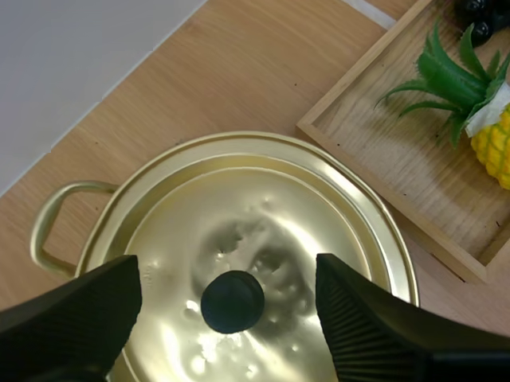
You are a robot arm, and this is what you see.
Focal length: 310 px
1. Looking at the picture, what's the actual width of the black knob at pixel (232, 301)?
2.9 cm
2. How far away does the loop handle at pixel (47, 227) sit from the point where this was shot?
15.2 cm
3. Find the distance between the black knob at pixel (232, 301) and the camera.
12.6 cm
